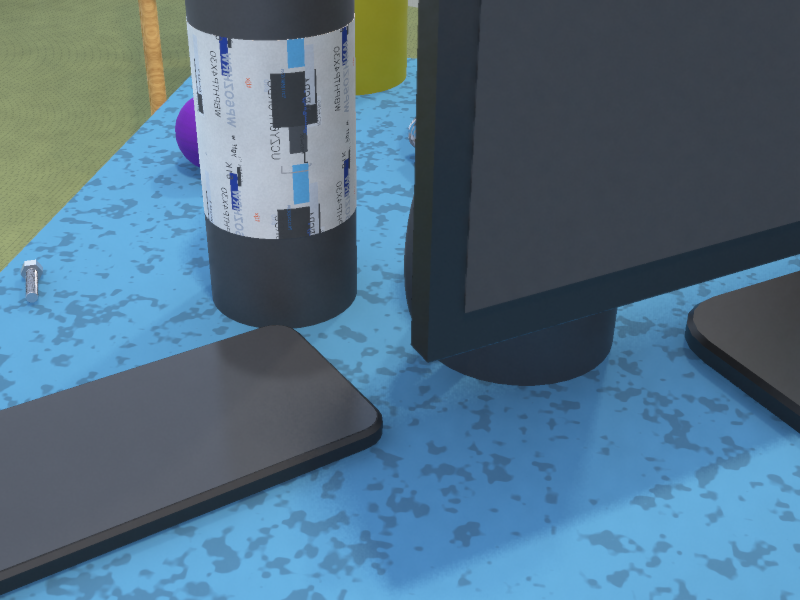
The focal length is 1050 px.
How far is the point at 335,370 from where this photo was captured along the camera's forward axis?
0.37m

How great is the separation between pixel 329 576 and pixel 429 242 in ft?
0.40

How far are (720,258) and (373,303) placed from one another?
18.4 centimetres

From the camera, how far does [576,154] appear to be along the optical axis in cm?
23.0

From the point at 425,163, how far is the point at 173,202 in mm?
312

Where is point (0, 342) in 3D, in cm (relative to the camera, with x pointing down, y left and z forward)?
(1.6, 15.2, 40.1)

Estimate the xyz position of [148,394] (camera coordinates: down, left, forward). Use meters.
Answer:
(0.032, 0.086, 0.360)

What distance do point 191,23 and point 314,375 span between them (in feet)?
0.42

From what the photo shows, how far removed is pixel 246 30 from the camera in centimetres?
35.0

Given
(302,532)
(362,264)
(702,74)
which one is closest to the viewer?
(702,74)

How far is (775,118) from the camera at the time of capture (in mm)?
254

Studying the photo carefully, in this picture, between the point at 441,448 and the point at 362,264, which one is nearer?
the point at 441,448

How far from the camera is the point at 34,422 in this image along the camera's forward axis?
13.64 inches

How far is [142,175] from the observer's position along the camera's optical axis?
532 mm

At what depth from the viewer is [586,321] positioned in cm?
37.5

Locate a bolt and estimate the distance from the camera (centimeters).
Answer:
[31,279], 42.9 centimeters

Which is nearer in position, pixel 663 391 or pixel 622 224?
pixel 622 224

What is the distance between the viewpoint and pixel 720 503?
1.081ft
